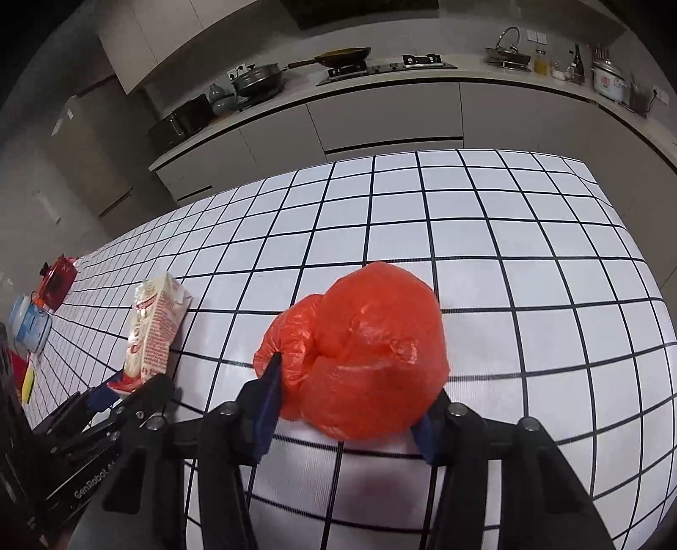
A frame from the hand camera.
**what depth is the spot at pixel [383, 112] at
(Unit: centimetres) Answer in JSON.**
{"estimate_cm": 105.8}

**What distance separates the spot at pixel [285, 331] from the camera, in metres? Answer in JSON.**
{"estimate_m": 0.111}

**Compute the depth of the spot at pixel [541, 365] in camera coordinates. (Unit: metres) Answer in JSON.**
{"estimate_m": 0.101}

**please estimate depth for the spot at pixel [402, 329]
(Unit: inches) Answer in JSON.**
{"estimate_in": 3.2}

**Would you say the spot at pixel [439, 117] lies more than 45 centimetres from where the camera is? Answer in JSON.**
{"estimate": true}

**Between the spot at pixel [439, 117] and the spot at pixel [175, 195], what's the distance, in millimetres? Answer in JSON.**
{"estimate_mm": 1898}

